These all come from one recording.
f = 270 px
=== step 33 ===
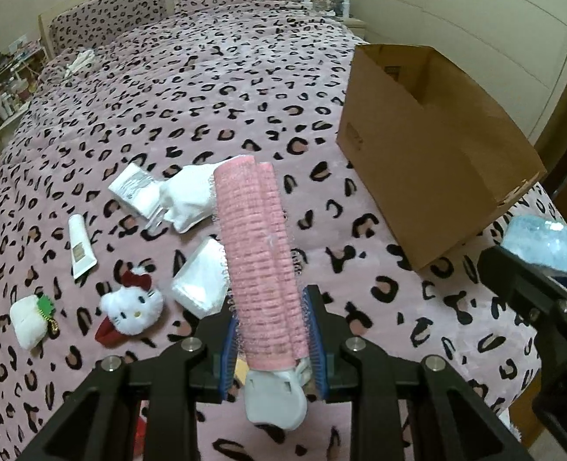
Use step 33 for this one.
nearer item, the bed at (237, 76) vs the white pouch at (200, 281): the white pouch
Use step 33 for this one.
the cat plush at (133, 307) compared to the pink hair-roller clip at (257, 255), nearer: the pink hair-roller clip
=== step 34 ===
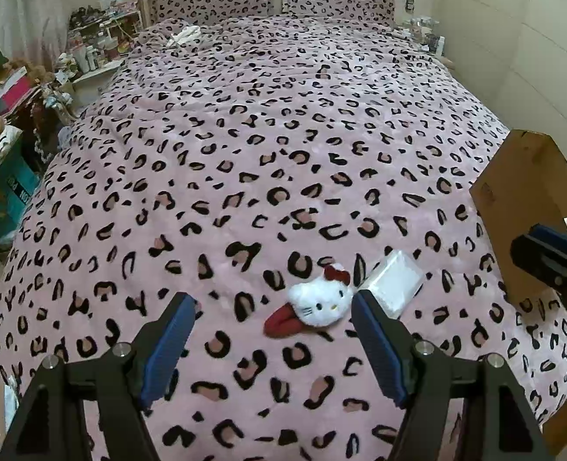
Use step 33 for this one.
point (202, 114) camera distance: 0.46 meters
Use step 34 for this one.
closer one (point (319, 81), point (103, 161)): point (103, 161)
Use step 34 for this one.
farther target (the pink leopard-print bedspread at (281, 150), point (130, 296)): the pink leopard-print bedspread at (281, 150)
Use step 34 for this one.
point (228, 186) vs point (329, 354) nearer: point (329, 354)
